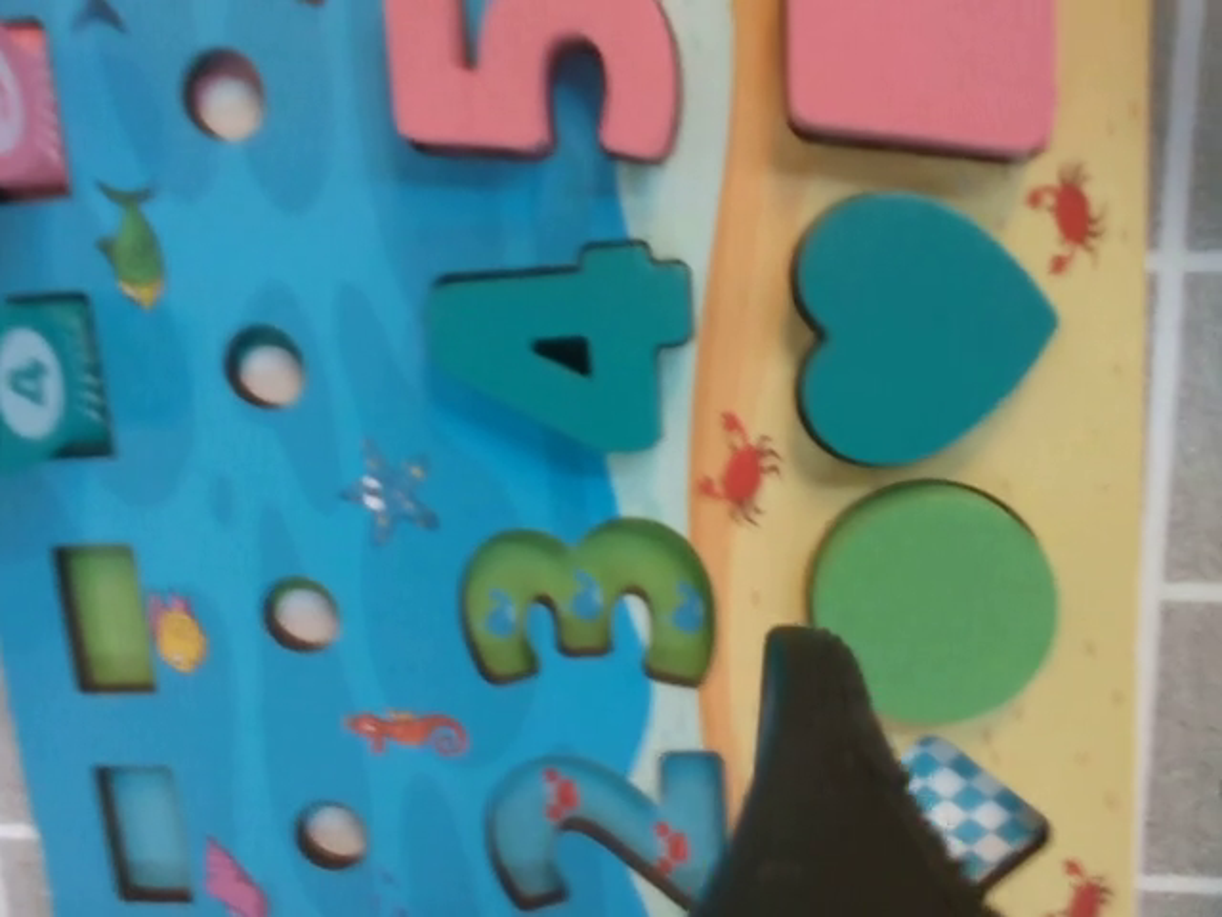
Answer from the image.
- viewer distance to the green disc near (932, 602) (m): 0.169
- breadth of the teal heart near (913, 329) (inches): 1.4
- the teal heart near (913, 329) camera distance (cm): 16.1
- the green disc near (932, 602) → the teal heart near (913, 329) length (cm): 4.0
